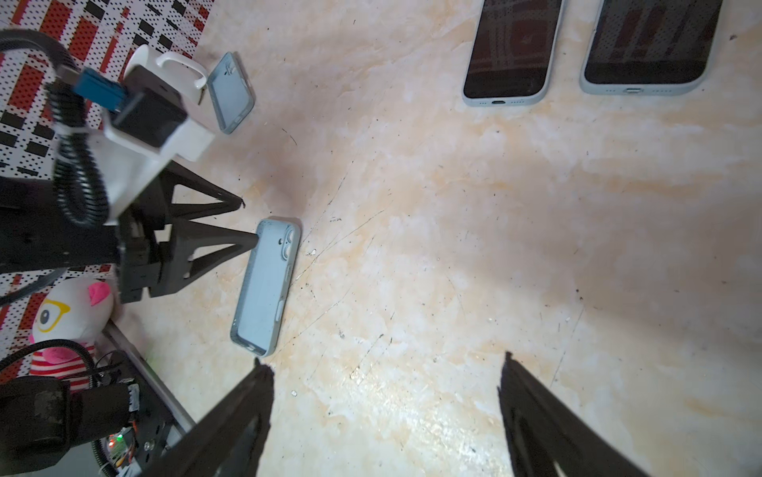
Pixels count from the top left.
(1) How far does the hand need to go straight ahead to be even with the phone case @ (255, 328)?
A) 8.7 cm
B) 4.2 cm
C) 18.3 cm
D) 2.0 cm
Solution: C
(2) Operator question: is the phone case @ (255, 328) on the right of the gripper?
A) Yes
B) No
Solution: B
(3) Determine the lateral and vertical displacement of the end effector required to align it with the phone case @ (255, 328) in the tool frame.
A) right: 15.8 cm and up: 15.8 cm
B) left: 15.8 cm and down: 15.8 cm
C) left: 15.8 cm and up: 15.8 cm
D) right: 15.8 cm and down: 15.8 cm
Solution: B
